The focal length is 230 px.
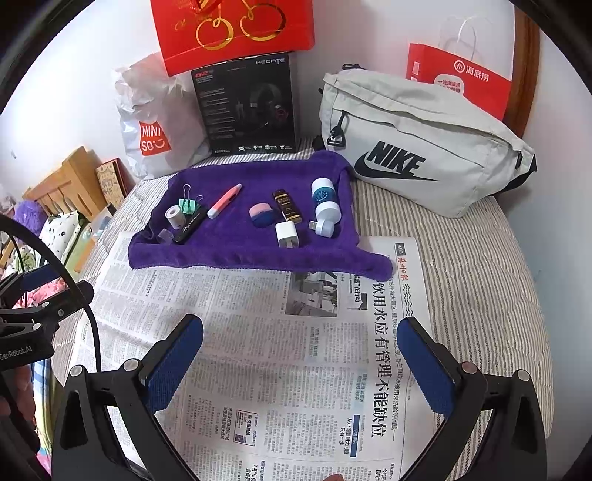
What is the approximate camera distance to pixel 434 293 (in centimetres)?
25.9

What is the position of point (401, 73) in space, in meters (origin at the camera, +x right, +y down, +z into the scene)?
(0.225, -0.399, 0.357)

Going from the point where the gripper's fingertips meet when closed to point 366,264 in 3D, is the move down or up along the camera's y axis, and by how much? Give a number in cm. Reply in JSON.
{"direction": "up", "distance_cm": 2.2}

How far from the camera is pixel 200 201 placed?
39.4cm

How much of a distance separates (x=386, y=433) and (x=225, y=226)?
35.5 cm

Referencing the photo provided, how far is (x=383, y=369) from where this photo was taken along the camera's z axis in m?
0.205

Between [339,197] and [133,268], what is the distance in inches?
14.28

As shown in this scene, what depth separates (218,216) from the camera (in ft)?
1.187

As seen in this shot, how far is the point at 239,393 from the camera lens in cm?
20.0

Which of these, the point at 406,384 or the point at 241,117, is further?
the point at 241,117

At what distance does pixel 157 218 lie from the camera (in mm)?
341

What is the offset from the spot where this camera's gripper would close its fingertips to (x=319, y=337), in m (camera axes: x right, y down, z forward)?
(0.019, 0.058, 0.109)

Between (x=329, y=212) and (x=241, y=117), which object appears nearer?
(x=329, y=212)

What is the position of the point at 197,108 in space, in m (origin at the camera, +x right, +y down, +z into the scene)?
(-0.239, -0.329, 0.411)

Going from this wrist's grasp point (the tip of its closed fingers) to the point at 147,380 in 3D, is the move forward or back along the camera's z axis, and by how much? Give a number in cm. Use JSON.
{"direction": "back", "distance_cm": 7.4}

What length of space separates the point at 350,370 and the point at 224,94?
0.520 metres

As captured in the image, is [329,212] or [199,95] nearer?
[329,212]

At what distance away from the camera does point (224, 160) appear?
0.492 metres

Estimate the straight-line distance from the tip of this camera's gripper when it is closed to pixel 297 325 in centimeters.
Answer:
13.0

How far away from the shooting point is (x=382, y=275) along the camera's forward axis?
26.8 centimetres

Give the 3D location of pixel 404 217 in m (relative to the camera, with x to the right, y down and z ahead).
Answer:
(0.170, -0.057, 0.345)

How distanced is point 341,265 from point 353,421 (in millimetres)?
182

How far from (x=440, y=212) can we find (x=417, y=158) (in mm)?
105

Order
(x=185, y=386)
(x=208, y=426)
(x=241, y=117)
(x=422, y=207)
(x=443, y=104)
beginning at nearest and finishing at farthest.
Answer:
(x=208, y=426), (x=185, y=386), (x=443, y=104), (x=422, y=207), (x=241, y=117)

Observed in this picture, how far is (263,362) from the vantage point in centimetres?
22.1

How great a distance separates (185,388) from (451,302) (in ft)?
1.124

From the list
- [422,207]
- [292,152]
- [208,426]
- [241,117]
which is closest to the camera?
[208,426]
